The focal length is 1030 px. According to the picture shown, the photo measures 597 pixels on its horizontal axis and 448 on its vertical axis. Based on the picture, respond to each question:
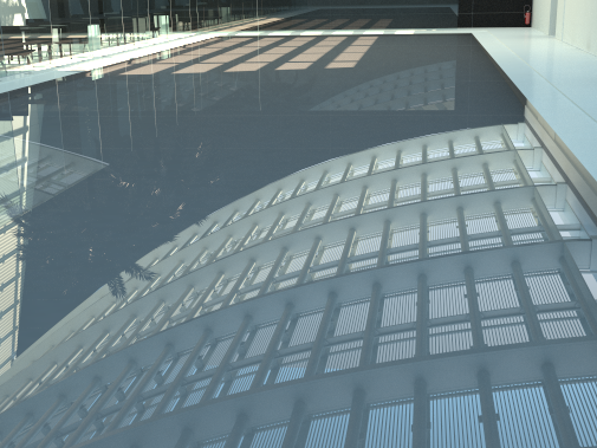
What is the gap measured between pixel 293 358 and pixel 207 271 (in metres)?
1.71

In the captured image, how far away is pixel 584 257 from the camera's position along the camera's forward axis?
6.63 meters

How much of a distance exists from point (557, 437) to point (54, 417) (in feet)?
6.67

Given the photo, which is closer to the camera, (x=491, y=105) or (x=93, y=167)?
(x=93, y=167)

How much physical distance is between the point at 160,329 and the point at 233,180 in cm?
431

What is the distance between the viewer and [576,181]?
9.20 meters

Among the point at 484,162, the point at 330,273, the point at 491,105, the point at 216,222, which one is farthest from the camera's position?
the point at 491,105

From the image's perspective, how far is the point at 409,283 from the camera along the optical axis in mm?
6103

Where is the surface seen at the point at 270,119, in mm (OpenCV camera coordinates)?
(-370, -1329, 13822)

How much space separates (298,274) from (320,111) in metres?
8.51

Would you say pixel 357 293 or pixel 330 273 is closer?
pixel 357 293

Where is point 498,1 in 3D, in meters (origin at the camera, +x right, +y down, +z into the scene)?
(7.13, -7.80, 38.39)

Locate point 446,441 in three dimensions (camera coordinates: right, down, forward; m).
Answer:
(0.57, 0.84, 3.91)

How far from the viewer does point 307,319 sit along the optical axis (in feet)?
17.9

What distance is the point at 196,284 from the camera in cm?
615

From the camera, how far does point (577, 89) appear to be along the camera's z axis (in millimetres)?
16581

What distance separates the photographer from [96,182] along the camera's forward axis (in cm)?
954

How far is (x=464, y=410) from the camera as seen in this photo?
13.8ft

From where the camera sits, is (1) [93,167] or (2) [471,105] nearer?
(1) [93,167]

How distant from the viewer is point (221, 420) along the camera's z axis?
4.15m

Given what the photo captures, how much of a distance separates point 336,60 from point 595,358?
19.9 m

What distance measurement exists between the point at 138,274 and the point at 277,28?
1284 inches

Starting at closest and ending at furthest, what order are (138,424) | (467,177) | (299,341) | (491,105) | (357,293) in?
(138,424)
(299,341)
(357,293)
(467,177)
(491,105)
